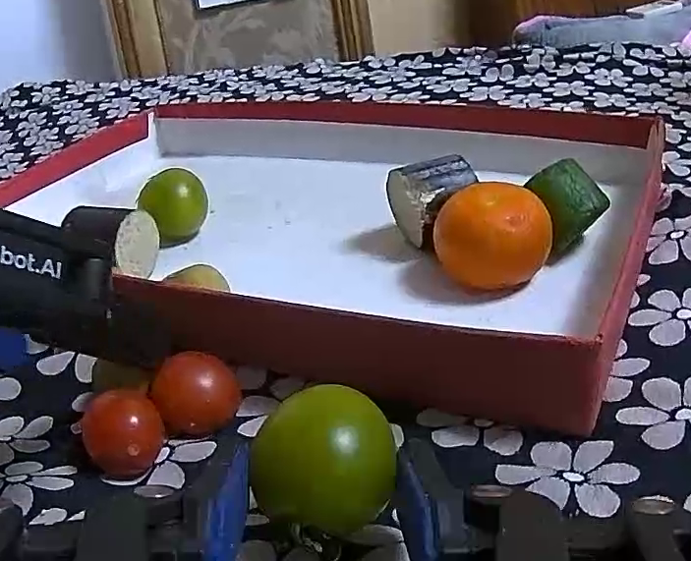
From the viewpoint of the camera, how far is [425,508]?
0.343ft

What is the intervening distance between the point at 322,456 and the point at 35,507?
0.104 meters

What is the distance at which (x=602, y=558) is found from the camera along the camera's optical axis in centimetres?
8.5

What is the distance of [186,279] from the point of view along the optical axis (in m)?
0.263

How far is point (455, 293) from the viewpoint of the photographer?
273 mm

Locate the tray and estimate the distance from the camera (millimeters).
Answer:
[614,315], 196 millimeters

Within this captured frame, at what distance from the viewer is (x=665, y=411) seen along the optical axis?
0.652 feet

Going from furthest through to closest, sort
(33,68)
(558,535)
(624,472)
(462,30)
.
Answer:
(462,30)
(33,68)
(624,472)
(558,535)

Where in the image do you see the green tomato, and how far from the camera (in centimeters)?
(324,458), 13.4 centimeters

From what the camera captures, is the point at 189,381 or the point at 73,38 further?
the point at 73,38

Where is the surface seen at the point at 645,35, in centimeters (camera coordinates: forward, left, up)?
(115.9, -52.4, 42.5)

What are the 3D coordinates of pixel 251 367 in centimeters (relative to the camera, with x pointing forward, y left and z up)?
(24.4, 3.1, -2.9)

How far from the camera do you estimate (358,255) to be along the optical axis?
1.016 ft

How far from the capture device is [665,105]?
46.1 centimetres

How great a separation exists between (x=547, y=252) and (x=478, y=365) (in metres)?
0.082

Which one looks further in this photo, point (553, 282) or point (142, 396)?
point (553, 282)

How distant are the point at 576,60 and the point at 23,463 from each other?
52.8cm

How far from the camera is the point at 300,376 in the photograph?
23.5 centimetres

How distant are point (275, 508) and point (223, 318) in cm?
10.4
